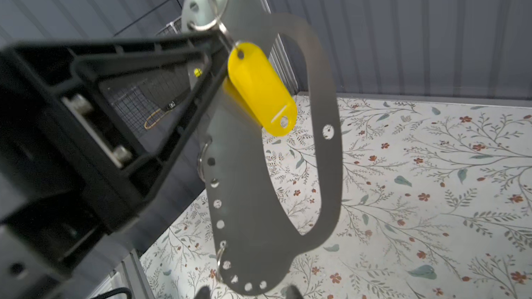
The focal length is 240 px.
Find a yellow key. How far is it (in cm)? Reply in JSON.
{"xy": [260, 89], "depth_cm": 12.5}
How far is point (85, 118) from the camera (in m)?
0.085
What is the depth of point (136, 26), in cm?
57.3
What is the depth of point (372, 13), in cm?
54.1
